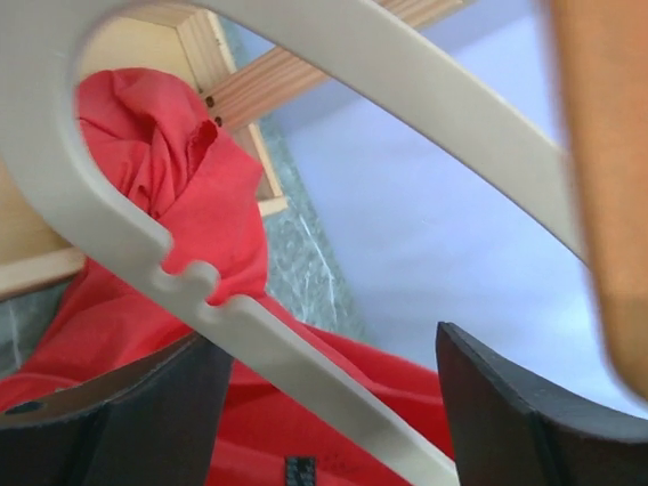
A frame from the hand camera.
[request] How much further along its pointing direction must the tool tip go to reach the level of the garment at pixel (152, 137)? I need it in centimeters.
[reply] 20.6
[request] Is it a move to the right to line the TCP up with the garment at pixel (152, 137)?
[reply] No.
